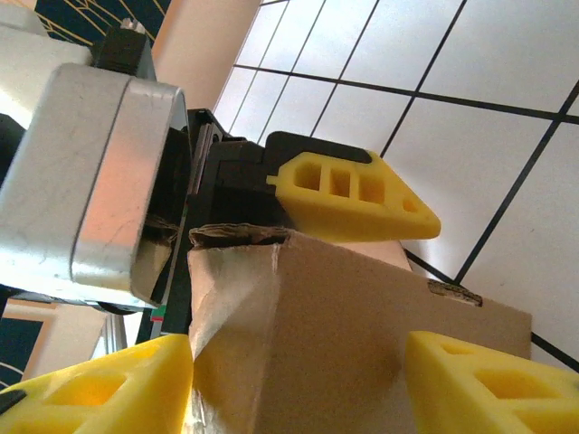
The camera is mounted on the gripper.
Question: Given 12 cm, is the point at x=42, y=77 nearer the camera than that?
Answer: yes

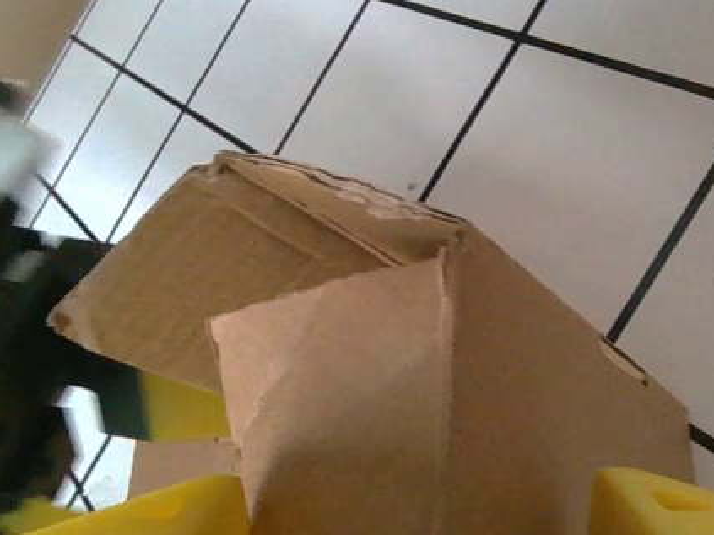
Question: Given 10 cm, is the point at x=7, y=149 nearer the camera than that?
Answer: no

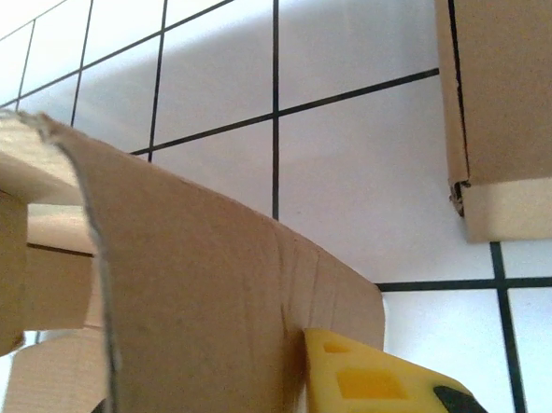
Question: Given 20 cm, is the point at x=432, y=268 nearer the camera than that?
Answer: yes

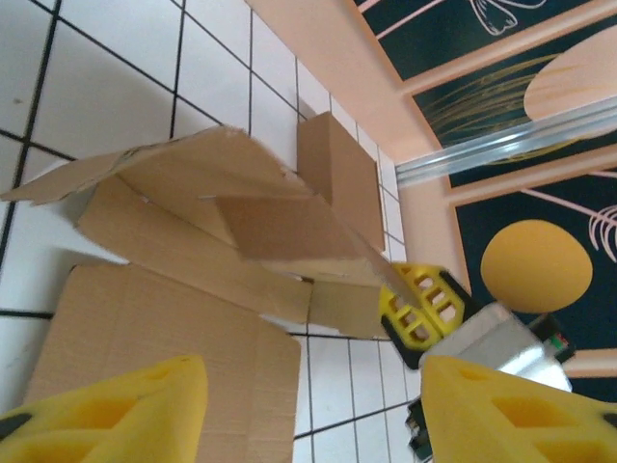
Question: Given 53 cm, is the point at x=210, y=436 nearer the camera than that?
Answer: yes

